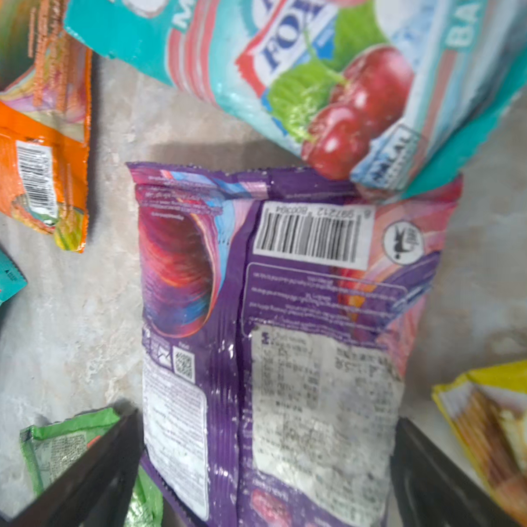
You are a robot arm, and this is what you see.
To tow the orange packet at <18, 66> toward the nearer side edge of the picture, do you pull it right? no
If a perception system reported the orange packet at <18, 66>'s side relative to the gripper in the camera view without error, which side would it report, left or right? left
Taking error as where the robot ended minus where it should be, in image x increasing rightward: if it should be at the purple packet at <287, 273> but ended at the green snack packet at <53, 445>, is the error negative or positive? negative
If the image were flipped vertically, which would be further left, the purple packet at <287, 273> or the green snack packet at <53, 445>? the green snack packet
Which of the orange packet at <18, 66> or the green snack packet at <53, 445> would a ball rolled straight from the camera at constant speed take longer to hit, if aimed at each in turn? the green snack packet
